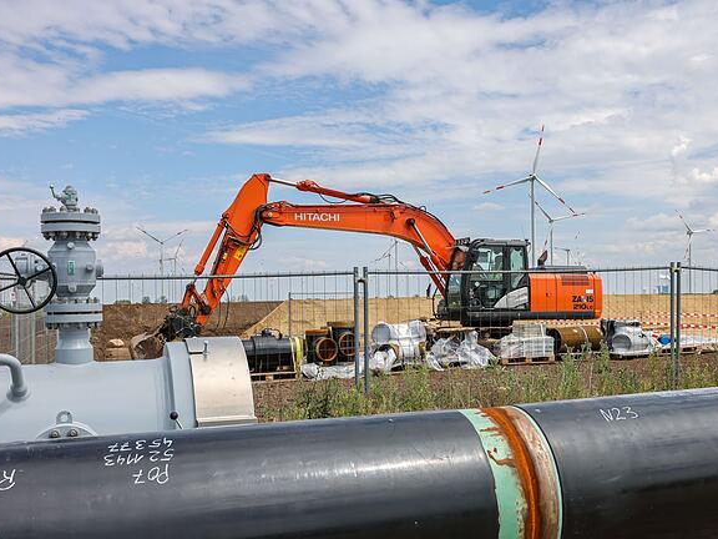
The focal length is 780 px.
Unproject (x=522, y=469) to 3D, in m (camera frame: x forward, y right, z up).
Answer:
(2.24, 0.47, -0.58)

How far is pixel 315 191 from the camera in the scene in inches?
568

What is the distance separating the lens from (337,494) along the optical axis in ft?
6.75

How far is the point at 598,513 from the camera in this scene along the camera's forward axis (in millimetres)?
2255

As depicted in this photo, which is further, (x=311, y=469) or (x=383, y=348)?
(x=383, y=348)

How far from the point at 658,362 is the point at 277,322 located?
1282 cm

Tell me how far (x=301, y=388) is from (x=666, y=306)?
1955 cm

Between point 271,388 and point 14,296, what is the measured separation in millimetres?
5253

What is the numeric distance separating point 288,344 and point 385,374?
2.41 metres

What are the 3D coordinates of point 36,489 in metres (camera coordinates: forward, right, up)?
(1.95, -0.78, -0.53)

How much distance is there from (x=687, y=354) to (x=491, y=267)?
3.67 m

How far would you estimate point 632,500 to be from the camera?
228 cm

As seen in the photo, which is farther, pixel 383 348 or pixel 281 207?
pixel 281 207

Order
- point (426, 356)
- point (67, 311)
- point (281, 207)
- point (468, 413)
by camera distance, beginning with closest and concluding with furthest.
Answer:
1. point (468, 413)
2. point (67, 311)
3. point (426, 356)
4. point (281, 207)

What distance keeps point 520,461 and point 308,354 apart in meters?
10.4

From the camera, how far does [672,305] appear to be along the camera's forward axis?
902 cm

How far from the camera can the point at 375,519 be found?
206cm

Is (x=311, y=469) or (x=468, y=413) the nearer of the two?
(x=311, y=469)

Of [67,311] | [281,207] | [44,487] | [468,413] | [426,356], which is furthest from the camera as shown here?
[281,207]

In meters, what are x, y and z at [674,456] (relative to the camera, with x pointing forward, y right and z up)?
(2.34, 0.96, -0.57)

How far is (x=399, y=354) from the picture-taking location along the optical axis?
37.7 ft

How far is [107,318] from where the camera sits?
23044mm

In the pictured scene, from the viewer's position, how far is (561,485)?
2233mm
